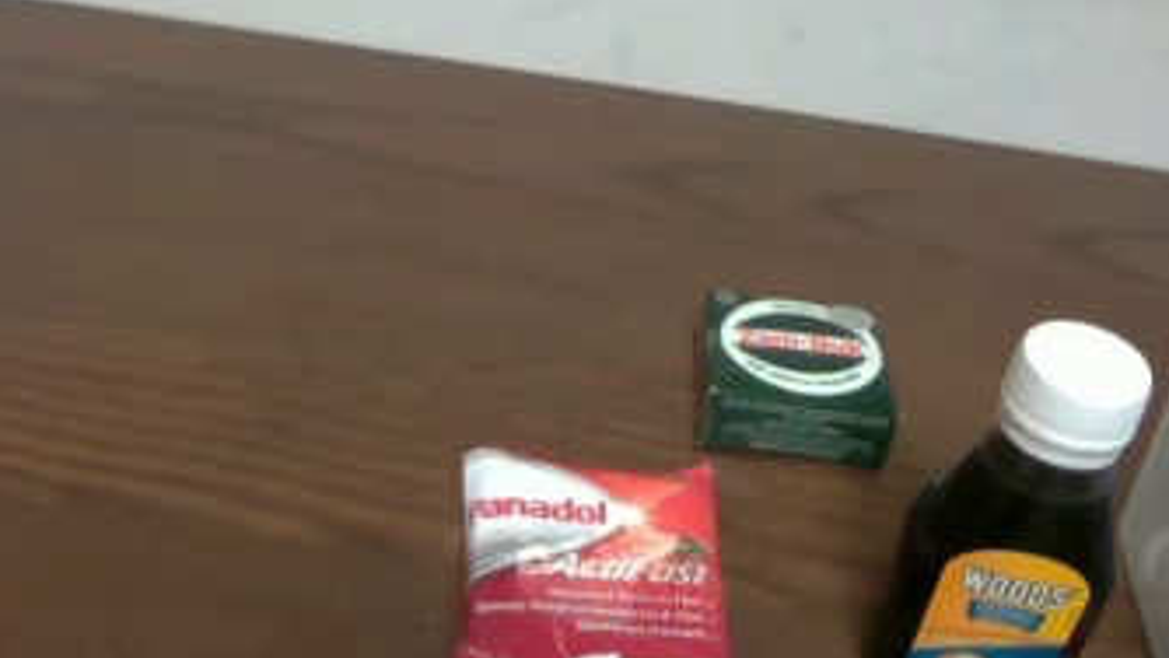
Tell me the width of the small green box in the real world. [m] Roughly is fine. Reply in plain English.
About 0.06 m, judging by the image.

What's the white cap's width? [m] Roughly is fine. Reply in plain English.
0.03 m

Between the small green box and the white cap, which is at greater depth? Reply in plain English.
The small green box is further away.

